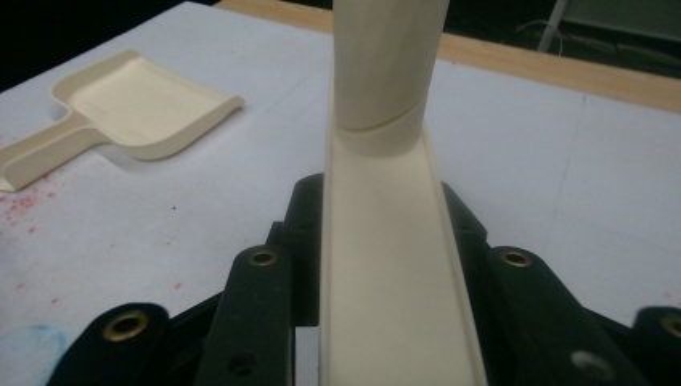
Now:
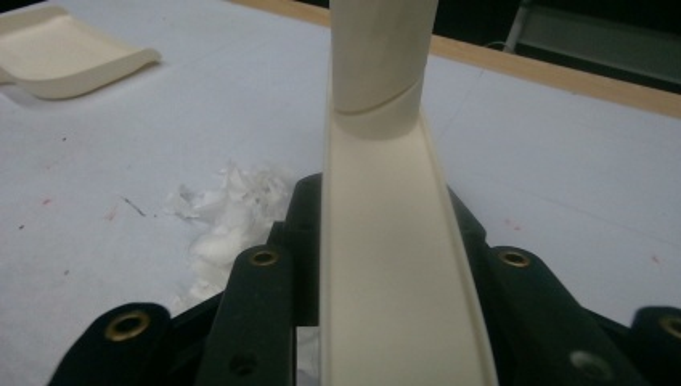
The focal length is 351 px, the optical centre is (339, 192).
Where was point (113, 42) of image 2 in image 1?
[190, 85]
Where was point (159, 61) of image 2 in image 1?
[243, 107]
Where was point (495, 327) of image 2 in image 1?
on the gripper
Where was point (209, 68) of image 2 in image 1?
[294, 110]
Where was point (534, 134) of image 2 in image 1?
[667, 175]
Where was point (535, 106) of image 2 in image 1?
[659, 138]
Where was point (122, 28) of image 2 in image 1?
[194, 66]
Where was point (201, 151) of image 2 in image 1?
hidden
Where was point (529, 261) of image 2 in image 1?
on the gripper
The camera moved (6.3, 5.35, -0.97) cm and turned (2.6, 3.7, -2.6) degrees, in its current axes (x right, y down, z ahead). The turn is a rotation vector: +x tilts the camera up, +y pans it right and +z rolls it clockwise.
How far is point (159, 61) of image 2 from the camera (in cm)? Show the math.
Same point in image 1: (243, 107)
Lens distortion: small
With the camera's turn undone = (243, 107) rotated by (-2.6, -3.7, 2.6) degrees = (223, 117)
Parallax in x = 223 − 159 = 64 px
Pixels from centre = 223 − 339 = -116 px
Depth = (focal length × move right − pixels from centre × move ahead) / parallax = (351 × 6.3 − (-116) × (-0.97)) / 64 = (2211.3 − 112.52) / 64 = 2098.78 / 64 = 32.8 cm
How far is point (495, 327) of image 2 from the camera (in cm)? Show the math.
Same point in image 1: it moves with the camera, so can't triangulate
Estimated depth ≈ 6.5 cm
